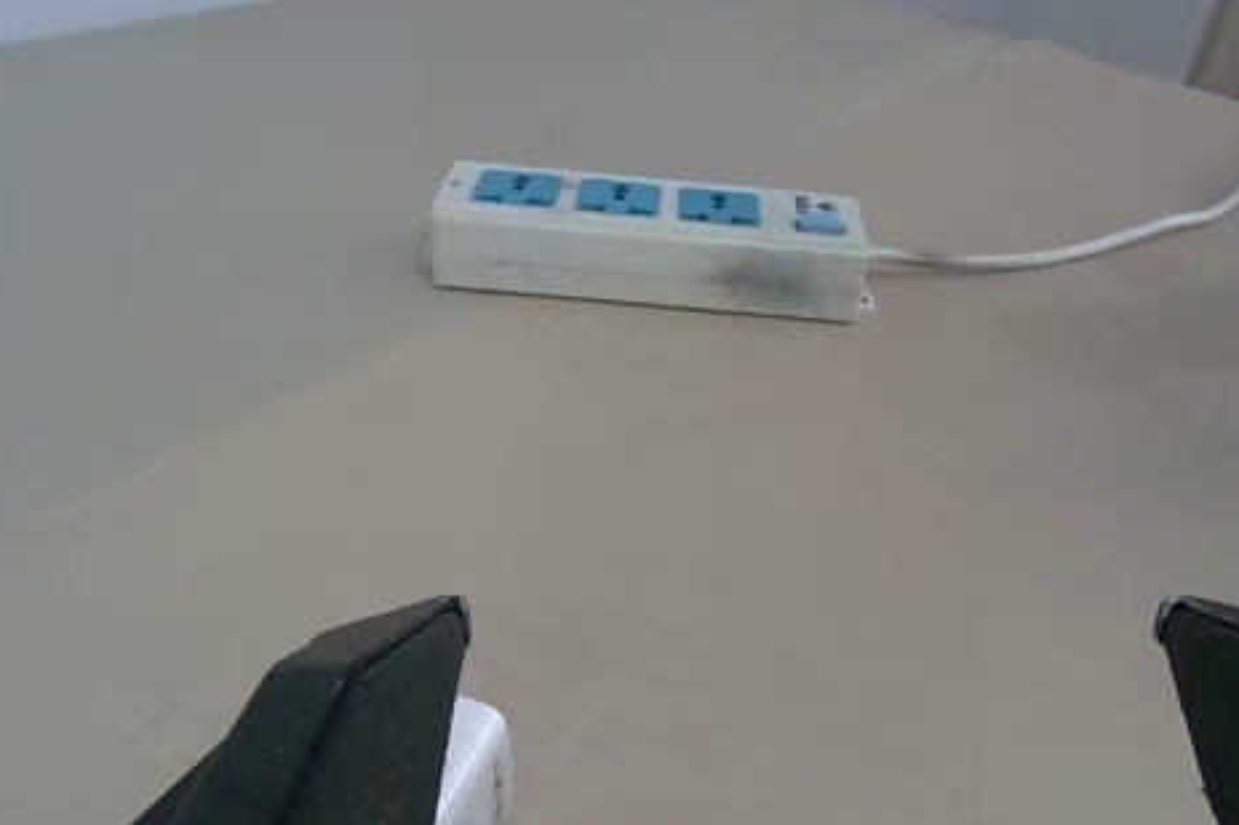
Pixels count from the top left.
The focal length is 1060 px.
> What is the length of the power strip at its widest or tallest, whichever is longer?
16.8 cm
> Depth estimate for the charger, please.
20.4 cm
